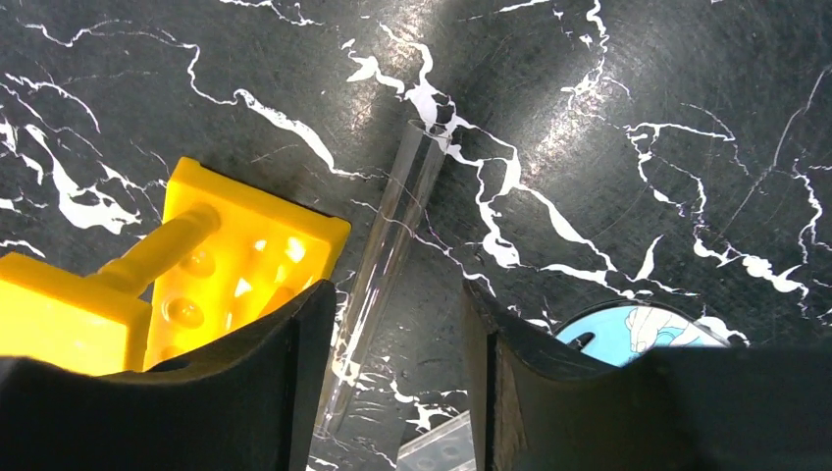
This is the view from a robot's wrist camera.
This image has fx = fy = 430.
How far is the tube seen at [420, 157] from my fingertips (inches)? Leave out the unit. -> 2.3
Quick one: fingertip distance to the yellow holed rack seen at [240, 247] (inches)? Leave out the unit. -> 3.1
